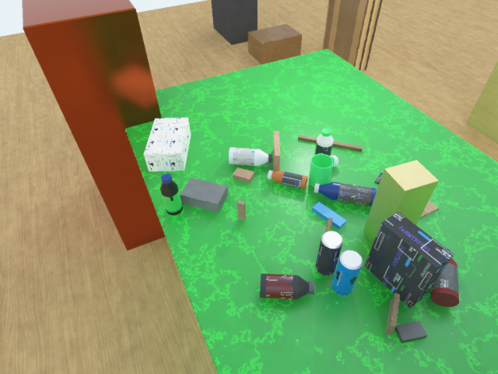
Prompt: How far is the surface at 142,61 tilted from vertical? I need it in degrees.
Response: Approx. 0°

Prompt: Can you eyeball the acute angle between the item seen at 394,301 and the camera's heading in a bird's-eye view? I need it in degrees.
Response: Approx. 24°

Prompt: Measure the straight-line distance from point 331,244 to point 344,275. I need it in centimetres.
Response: Approx. 8 centimetres

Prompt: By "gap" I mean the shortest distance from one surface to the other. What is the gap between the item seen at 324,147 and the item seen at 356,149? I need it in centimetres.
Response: Approx. 4 centimetres

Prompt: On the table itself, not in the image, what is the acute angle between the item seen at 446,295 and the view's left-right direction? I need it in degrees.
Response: Approx. 69°

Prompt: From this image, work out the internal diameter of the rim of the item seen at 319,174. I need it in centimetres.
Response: Approx. 7 centimetres

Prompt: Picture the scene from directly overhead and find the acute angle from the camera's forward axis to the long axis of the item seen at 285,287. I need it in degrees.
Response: Approx. 85°

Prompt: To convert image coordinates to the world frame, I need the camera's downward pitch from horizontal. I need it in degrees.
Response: Approx. 45°

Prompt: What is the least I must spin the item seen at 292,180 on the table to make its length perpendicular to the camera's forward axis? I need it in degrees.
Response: Approx. 19°

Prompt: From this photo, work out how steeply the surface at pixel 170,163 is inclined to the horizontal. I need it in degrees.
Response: Approx. 90°

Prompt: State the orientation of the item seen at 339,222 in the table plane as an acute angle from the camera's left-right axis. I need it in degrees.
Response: Approx. 47°

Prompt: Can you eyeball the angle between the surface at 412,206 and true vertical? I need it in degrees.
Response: Approx. 0°

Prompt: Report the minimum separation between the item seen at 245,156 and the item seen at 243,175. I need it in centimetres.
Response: Approx. 2 centimetres

